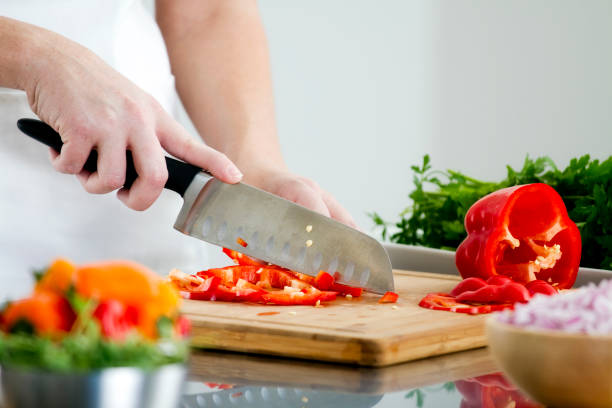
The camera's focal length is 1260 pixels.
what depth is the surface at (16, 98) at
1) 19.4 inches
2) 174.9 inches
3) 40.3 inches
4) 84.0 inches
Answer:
3
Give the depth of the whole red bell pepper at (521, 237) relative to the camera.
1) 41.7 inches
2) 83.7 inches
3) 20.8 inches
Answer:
1
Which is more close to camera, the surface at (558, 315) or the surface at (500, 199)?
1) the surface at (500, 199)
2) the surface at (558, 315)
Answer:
2
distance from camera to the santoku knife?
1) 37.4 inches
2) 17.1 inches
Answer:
1
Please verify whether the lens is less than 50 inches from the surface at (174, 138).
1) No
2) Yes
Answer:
2
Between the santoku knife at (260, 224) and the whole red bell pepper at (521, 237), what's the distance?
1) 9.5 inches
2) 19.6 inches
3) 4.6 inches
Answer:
1
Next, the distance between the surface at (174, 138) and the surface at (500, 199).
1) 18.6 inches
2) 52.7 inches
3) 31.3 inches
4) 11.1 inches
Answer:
4
